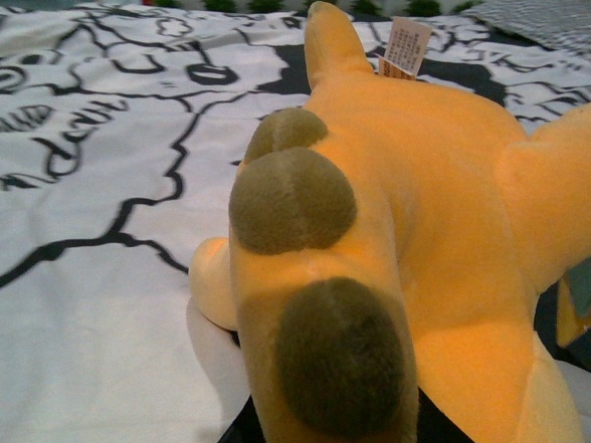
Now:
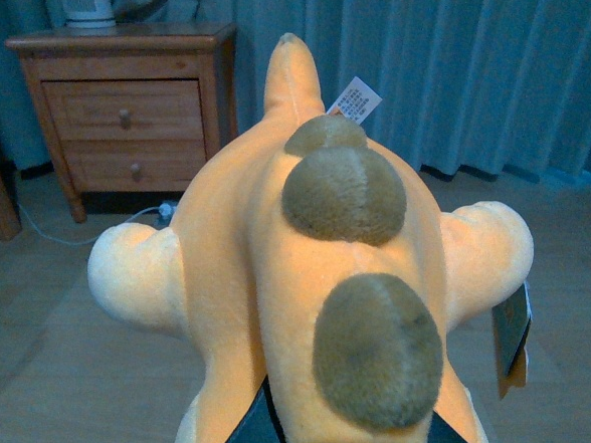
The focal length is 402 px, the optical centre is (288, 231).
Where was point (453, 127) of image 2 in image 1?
hidden
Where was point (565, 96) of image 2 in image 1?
out of view
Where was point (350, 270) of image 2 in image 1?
moved
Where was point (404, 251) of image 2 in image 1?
moved
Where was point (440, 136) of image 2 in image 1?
hidden
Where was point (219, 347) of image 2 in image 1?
moved
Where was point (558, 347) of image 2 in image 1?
out of view
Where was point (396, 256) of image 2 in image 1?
moved
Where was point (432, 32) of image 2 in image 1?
hidden
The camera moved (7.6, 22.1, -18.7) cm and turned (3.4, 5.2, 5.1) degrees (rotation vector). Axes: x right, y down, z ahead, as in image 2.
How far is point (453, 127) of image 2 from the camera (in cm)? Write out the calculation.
In image 1: hidden, so can't triangulate
Depth by eye ≈ 131.5 cm
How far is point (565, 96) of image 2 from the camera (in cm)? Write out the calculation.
In image 1: out of view, so can't triangulate
Depth by eye ≈ 122.5 cm
